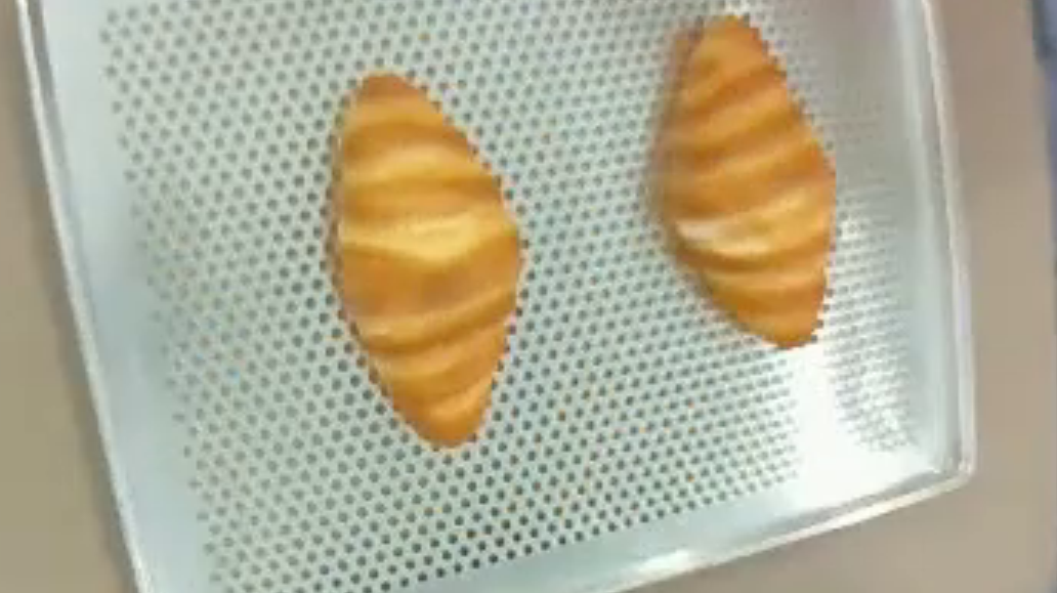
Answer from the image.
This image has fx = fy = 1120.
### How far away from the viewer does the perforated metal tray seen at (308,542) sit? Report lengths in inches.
18.1 inches.

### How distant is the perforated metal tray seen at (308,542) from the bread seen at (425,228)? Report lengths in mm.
144 millimeters.

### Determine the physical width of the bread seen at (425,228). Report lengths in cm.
7.0 centimeters.

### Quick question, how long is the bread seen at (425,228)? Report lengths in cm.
13.2 centimeters.

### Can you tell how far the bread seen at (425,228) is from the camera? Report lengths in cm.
40.4 centimeters.

